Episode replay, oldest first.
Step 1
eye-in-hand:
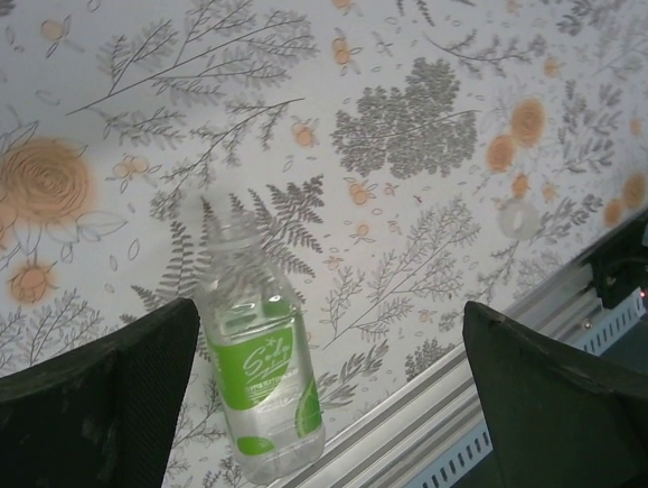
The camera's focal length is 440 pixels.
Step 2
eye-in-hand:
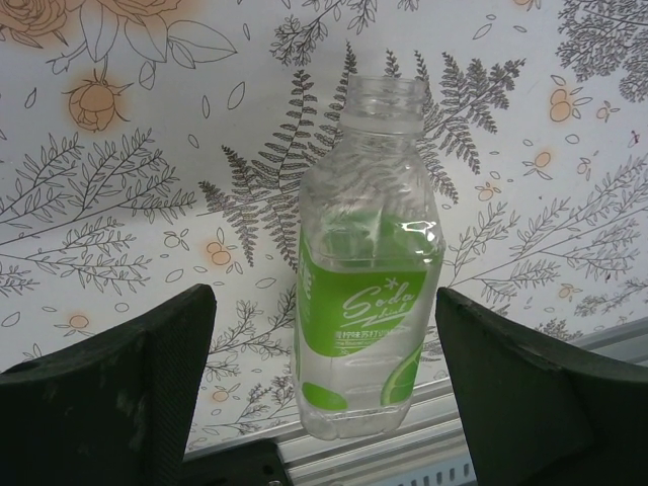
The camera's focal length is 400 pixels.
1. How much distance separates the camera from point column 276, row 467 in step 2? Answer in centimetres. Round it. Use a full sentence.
The z-distance from the camera to point column 276, row 467 in step 2 is 26 centimeters.
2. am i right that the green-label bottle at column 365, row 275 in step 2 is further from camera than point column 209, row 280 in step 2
no
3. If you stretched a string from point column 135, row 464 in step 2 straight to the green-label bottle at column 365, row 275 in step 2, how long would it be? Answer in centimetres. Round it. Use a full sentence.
A straight line from point column 135, row 464 in step 2 to the green-label bottle at column 365, row 275 in step 2 would be 9 centimeters long.
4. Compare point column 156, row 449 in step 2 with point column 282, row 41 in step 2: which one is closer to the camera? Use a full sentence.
From the camera's viewpoint, the closer of point column 156, row 449 in step 2 and point column 282, row 41 in step 2 is point column 156, row 449 in step 2.
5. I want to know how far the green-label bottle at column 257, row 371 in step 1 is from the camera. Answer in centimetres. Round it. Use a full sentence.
The camera is separated from the green-label bottle at column 257, row 371 in step 1 by 24 centimeters.
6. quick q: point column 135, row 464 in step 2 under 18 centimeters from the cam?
yes
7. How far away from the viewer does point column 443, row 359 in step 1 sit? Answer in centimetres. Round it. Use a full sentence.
Point column 443, row 359 in step 1 lies at roughly 38 centimeters from the camera.
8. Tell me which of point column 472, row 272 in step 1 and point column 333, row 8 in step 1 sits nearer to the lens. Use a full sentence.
Out of point column 472, row 272 in step 1 and point column 333, row 8 in step 1, closest to the camera is point column 333, row 8 in step 1.
